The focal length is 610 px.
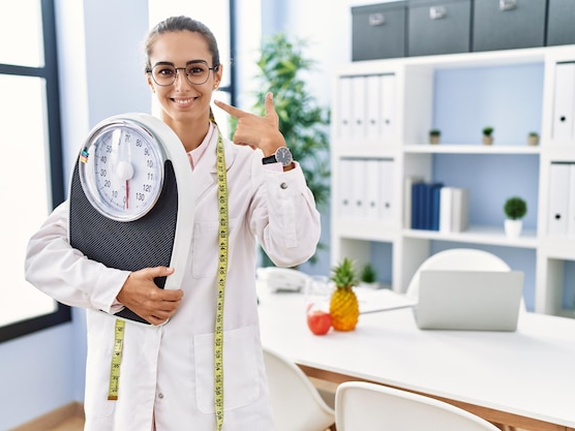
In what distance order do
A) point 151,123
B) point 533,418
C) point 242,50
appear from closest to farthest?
1. point 151,123
2. point 533,418
3. point 242,50

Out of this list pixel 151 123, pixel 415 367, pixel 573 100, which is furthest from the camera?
pixel 573 100

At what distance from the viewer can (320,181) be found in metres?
4.10

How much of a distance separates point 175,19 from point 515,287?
4.55 feet

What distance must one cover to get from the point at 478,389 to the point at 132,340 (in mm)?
925

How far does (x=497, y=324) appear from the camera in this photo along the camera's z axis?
2054 millimetres

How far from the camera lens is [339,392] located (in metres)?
1.51

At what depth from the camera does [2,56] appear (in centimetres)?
259

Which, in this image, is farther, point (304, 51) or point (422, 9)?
point (304, 51)

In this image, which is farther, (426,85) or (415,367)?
(426,85)

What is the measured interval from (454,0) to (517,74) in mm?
570

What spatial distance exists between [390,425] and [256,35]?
3.18 meters

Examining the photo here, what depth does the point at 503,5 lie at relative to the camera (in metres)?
3.04

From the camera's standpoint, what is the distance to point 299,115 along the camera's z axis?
3.75 m

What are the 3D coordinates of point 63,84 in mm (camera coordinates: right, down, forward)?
(-983, -577, 2682)

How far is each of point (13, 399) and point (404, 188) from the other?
222 centimetres

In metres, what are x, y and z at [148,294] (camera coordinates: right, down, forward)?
(-0.26, 0.15, 1.14)

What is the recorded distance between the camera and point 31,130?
2.70 meters

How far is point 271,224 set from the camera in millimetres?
1231

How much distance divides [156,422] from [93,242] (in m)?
0.39

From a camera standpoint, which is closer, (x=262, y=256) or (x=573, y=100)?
(x=573, y=100)

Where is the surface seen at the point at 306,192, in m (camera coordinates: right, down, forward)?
(0.04, -0.05, 1.24)

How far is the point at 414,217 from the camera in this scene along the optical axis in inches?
137
